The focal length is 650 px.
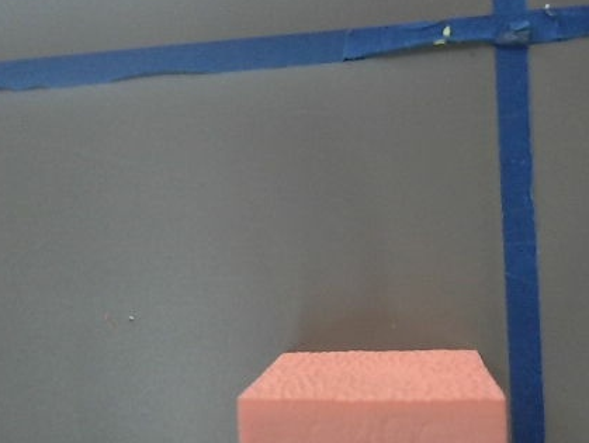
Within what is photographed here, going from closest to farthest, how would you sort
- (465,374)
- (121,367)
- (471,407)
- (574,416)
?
(471,407), (465,374), (574,416), (121,367)

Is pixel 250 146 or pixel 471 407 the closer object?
pixel 471 407

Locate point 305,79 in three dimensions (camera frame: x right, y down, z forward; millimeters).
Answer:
(4, -43, 202)

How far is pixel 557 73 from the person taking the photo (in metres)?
0.190

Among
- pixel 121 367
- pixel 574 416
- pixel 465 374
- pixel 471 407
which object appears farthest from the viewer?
pixel 121 367

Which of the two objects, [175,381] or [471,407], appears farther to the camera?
[175,381]

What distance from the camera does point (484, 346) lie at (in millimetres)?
192

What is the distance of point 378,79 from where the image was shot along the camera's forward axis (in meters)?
0.198

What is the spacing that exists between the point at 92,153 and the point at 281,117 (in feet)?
0.200

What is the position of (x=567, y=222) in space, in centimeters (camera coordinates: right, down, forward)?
(8.1, 0.0, 18.9)

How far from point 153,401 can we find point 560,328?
5.02 inches

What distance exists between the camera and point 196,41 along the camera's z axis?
0.678ft

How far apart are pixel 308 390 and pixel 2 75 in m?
0.144

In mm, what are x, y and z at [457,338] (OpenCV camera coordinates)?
(49, 35, 193)

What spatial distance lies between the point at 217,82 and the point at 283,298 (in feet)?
0.229

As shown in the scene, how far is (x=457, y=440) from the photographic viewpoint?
13.5 cm

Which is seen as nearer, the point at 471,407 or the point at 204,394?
the point at 471,407

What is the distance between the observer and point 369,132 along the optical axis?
198 millimetres

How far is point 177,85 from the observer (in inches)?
8.17

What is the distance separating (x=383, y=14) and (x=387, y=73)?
1.8 cm

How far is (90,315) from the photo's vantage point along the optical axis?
0.211 m

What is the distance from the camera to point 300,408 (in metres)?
0.141

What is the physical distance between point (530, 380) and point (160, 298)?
116mm
